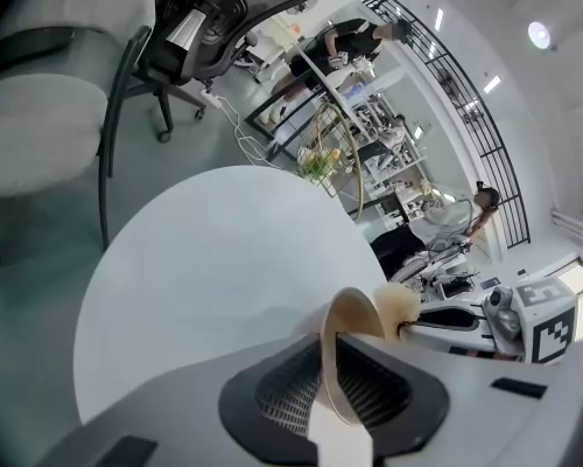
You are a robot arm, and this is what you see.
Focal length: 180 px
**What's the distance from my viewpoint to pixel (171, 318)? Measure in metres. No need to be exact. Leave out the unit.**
0.09

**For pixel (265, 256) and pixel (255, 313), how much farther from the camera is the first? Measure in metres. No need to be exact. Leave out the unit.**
0.03

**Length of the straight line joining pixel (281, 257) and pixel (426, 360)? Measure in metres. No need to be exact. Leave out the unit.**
0.15

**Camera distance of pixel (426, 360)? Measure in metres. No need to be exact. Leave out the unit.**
0.05

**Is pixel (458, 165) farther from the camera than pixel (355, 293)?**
Yes

